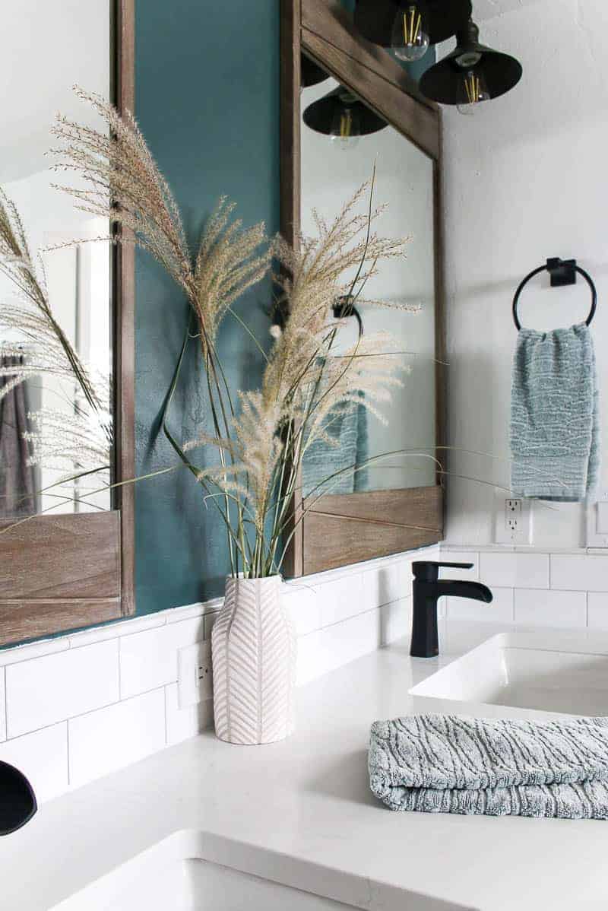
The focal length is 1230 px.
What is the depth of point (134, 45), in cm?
197.9
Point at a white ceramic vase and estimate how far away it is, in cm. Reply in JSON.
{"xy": [253, 663], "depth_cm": 200.8}
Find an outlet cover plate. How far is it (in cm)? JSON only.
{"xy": [194, 674], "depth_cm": 205.9}
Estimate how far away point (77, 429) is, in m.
1.876
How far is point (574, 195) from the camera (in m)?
2.821
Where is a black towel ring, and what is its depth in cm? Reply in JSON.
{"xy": [558, 280], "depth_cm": 281.9}
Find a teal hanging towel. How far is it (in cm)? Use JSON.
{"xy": [554, 415], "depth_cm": 269.2}
